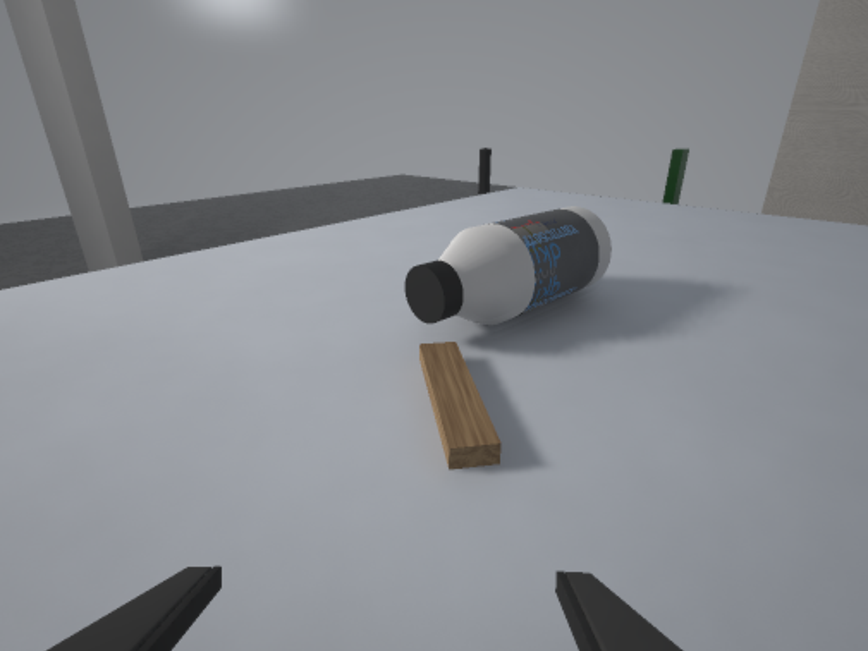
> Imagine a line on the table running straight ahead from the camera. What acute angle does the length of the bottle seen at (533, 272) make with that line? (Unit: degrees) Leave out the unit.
48
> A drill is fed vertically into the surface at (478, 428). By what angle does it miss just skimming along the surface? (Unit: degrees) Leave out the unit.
90
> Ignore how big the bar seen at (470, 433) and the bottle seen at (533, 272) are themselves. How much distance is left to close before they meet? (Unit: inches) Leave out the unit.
0.4
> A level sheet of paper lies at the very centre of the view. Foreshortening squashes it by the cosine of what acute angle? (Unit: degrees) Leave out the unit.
66
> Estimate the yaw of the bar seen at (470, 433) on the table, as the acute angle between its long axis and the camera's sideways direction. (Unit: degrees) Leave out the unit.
81
